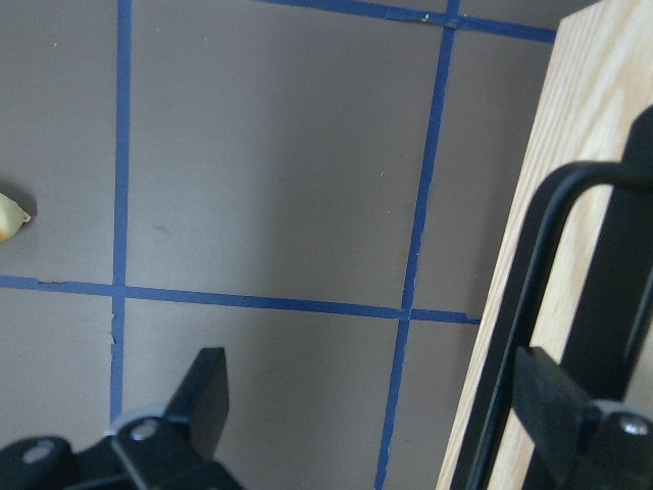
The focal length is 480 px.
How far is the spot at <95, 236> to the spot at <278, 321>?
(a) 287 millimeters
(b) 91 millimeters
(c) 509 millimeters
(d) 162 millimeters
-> (d)
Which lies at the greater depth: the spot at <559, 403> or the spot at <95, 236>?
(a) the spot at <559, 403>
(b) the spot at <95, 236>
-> (b)
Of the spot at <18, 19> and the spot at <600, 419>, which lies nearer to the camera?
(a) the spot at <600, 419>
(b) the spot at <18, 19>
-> (a)
